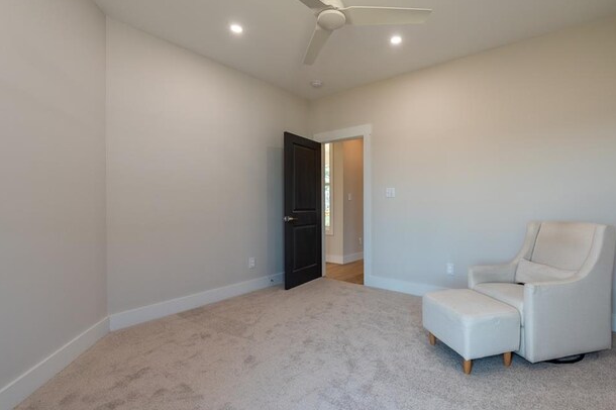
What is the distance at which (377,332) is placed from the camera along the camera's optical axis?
2443 millimetres

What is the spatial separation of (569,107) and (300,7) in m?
2.52

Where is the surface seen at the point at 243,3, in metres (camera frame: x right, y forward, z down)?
(-0.51, 2.32, -1.59)

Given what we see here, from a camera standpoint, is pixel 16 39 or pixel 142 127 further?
pixel 142 127

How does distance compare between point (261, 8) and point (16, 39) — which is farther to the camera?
point (261, 8)

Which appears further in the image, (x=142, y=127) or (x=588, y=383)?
(x=142, y=127)

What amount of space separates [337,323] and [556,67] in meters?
3.06

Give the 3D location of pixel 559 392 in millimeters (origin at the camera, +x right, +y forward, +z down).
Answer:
(1408, 1657, 1047)

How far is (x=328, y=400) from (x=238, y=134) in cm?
287

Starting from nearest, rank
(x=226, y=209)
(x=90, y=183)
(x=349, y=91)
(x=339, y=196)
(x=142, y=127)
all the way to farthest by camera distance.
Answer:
(x=90, y=183) < (x=142, y=127) < (x=226, y=209) < (x=349, y=91) < (x=339, y=196)

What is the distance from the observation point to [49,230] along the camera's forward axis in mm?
1834

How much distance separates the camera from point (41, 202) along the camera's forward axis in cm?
177

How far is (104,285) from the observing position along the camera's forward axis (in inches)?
96.3

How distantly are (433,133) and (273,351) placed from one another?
2834 millimetres

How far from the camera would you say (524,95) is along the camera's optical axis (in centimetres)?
285

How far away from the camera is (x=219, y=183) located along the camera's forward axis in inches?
131

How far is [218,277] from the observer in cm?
330

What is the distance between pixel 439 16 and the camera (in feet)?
8.18

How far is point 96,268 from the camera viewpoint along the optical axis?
7.62 ft

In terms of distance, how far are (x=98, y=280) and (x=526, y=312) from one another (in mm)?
3100

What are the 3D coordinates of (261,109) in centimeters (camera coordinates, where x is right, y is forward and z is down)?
(-61, 380, -123)

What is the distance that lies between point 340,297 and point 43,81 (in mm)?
3139

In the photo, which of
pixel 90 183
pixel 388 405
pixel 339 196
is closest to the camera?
pixel 388 405
